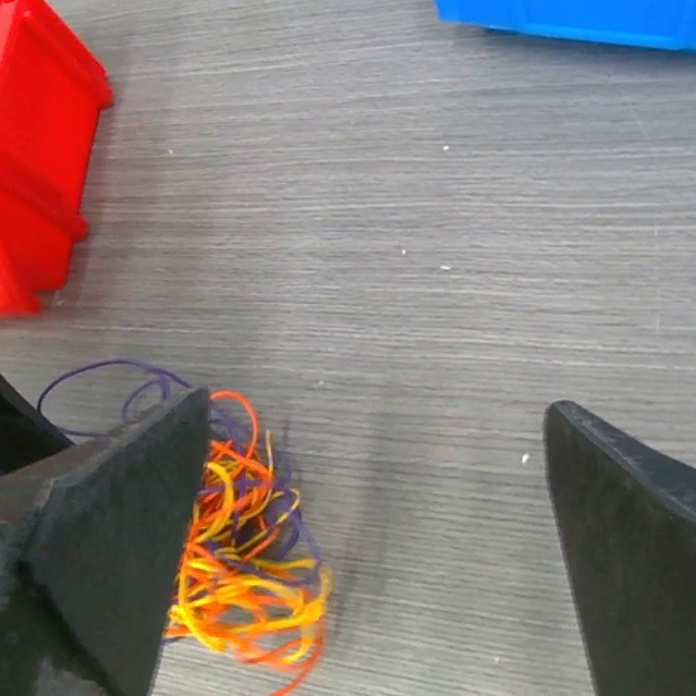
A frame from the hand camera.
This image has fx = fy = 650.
Input: Please find the distance between the red bin @ 5,113 and the gripper's fingertips. (Unit: centimetres)
Output: 26.0 centimetres
